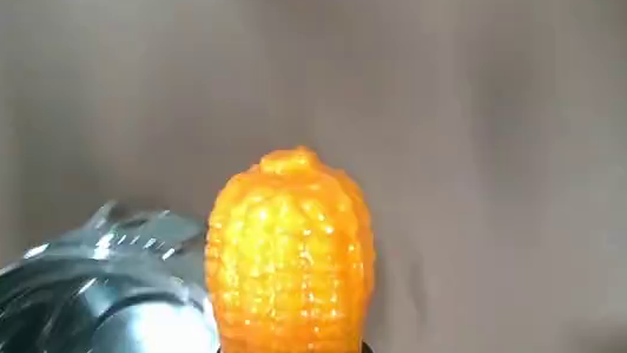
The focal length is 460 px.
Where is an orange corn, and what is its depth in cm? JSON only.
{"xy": [290, 256], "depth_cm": 10.7}
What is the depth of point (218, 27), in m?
0.385
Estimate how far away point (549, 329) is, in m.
0.384
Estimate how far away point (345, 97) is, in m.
0.382
